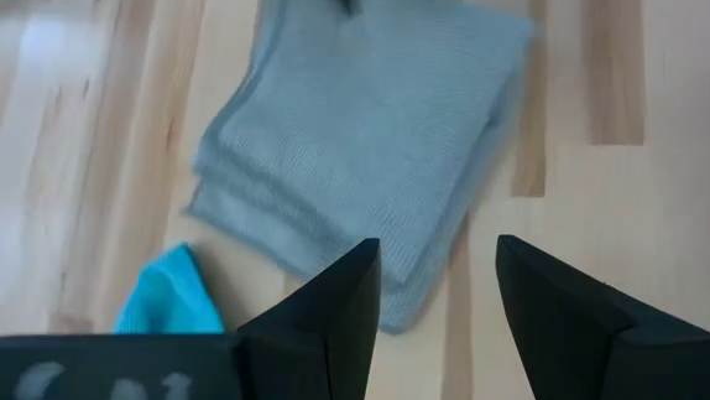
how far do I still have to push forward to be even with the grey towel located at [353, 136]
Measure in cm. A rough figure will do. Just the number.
12
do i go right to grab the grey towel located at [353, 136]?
no
